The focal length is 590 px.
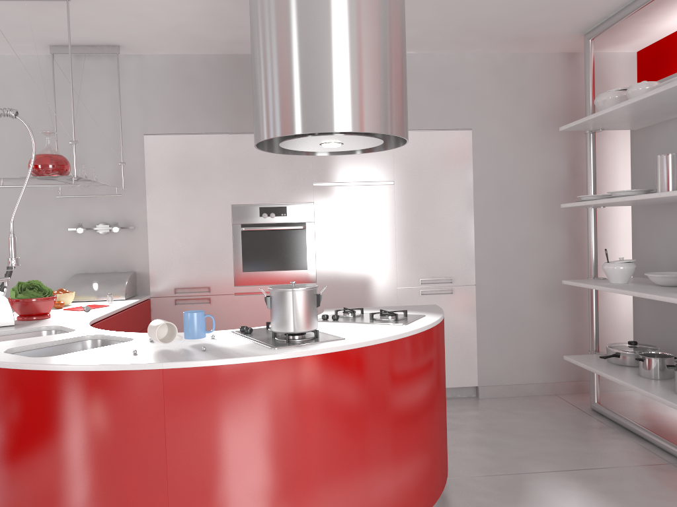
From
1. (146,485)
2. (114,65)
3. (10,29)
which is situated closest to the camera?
(146,485)

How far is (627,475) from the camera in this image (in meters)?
2.99

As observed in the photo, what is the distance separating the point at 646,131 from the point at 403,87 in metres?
2.38

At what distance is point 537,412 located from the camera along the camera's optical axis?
4067 millimetres

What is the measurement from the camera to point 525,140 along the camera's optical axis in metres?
4.42

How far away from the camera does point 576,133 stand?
14.6 ft

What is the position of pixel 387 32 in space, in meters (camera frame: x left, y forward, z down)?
(-0.18, 2.23, -0.84)

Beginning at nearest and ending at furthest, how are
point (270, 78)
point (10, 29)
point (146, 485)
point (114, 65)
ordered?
point (146, 485) → point (270, 78) → point (10, 29) → point (114, 65)

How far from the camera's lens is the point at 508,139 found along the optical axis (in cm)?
441

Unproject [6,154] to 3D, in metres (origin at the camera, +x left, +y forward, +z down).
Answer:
(2.32, 4.11, -0.70)

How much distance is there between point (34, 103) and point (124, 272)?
4.42ft

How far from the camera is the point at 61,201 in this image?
13.6 ft

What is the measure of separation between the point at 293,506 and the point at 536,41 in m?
3.55

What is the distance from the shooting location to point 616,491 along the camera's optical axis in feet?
9.23

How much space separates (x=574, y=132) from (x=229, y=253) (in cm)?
275

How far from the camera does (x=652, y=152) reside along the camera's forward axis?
3839 mm

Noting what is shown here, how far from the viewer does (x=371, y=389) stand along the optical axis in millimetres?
2173

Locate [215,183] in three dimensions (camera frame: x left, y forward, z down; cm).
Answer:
(89, 424, -50)

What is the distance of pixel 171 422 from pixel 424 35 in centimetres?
309

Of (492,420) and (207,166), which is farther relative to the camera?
(207,166)

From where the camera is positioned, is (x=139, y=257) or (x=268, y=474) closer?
(x=268, y=474)

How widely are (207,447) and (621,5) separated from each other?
3417 millimetres

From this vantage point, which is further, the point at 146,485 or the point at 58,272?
the point at 58,272
